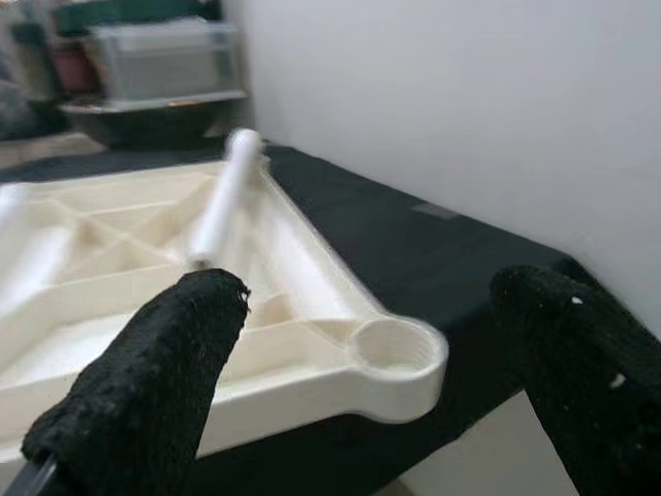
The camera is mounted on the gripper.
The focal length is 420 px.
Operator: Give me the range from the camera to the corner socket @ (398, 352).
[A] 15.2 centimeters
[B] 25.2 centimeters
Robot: B
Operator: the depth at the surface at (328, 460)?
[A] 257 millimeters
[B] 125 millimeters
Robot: A
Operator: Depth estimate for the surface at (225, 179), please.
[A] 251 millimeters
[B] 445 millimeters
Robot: B
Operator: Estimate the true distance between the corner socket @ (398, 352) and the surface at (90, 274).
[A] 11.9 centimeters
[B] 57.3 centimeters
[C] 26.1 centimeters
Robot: C
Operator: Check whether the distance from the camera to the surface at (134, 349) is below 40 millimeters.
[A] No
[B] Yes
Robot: A
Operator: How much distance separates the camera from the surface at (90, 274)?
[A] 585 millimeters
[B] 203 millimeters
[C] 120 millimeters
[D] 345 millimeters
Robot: D
